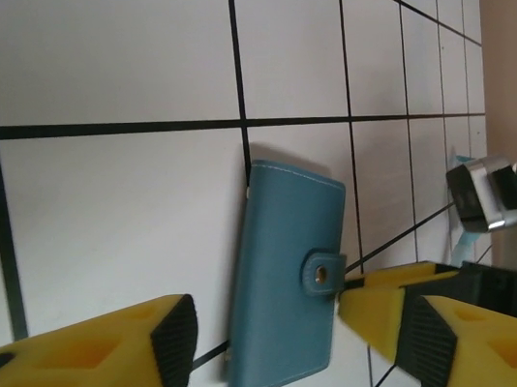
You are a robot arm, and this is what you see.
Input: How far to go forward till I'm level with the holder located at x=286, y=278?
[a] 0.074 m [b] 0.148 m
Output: [a] 0.074 m
